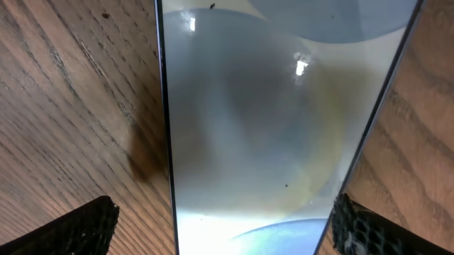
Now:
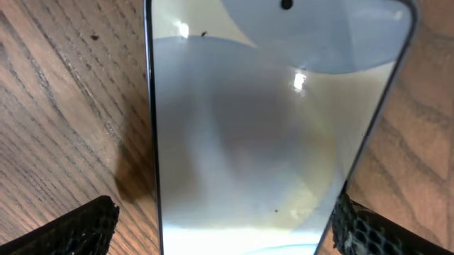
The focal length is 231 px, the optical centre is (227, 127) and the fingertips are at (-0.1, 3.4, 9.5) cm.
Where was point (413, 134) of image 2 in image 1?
[424, 107]
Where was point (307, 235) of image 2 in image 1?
[317, 210]
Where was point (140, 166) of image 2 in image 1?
[152, 145]
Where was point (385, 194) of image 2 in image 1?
[395, 169]
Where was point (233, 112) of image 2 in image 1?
[242, 86]
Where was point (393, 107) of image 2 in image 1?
[403, 78]
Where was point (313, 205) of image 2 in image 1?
[323, 179]
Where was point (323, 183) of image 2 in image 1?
[333, 158]
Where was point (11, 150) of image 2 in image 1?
[31, 131]
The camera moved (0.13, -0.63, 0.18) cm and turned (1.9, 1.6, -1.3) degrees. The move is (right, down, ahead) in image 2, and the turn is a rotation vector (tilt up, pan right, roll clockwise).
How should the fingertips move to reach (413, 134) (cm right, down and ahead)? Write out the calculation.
In image 1: (424, 107)
Lens distortion: small
Without the rotation = (424, 107) rotated by (-1.9, -1.6, 1.3) degrees = (413, 119)
Parallax in y = 119 - 134 = -15 px
Pixels from centre = 119 - 127 = -8 px
Depth = (focal length · move down - pixels from centre · move ahead) / parallax = (231 · (-0.63) - (-8) · 0.18) / (-15) = (-145.53 - (-1.44)) / (-15) = -144.09 / (-15) = 9.6 cm
Right of the camera = (x - centre x) · depth / focal length = (413 - 227) · 9.6 / 231 = 7.7 cm
Down from the camera = (y - centre y) · depth / focal length = (134 - 127) · 9.6 / 231 = 0.3 cm
Offset = (right, down, depth) - fingertips = (7.7, 0.3, 9.6) - (-0.1, 3.4, 9.5) = (7.8, -3.1, 0.1) cm
Between the fingers? no
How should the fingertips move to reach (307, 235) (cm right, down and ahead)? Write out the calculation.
In image 1: (317, 210)
Lens distortion: small
Without the rotation = (317, 210) rotated by (-1.9, -1.6, 1.3) degrees = (309, 220)
Parallax in y = 220 - 235 = -15 px
Pixels from centre = 220 - 127 = 93 px
Depth = (focal length · move down - pixels from centre · move ahead) / parallax = (231 · (-0.63) - 93 · 0.18) / (-15) = (-145.53 - 16.74) / (-15) = -162.27 / (-15) = 10.8 cm
Right of the camera = (x - centre x) · depth / focal length = (307 - 227) · 10.8 / 231 = 3.7 cm
Down from the camera = (y - centre y) · depth / focal length = (235 - 127) · 10.8 / 231 = 5.0 cm
Offset = (right, down, depth) - fingertips = (3.7, 5.0, 10.8) - (-0.1, 3.4, 9.5) = (3.8, 1.6, 1.3) cm
Between the fingers? no
